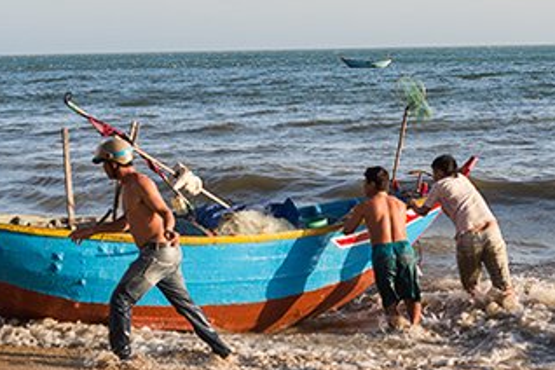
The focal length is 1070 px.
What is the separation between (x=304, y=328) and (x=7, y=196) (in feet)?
30.9

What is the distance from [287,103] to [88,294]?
28.8 m

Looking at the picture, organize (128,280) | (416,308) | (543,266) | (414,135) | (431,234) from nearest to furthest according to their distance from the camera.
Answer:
(128,280)
(416,308)
(543,266)
(431,234)
(414,135)

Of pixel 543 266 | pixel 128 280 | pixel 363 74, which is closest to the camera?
pixel 128 280

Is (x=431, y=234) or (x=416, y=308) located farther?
(x=431, y=234)

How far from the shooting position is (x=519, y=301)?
8800 millimetres

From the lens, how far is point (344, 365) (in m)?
6.95

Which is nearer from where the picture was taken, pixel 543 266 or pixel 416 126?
pixel 543 266

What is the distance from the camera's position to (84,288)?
7.70 meters

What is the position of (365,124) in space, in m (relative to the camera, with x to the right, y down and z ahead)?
(2.18, -1.49, 26.33)

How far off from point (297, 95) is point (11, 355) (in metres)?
34.1

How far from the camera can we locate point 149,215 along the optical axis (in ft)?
22.4

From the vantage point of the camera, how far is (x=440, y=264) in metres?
11.1

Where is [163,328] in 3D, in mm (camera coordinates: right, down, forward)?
(-836, 1057, 7981)

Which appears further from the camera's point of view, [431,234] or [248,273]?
[431,234]

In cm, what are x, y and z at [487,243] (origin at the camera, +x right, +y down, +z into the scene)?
(173, 48, 872)

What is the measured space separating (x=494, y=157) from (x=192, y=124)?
11.3 meters

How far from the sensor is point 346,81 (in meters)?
54.1

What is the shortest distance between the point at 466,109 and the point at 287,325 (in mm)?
24230

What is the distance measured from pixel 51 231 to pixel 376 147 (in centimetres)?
1478

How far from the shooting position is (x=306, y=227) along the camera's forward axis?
921 centimetres

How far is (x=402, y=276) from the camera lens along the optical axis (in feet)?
27.2

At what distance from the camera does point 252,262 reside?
8.05 m
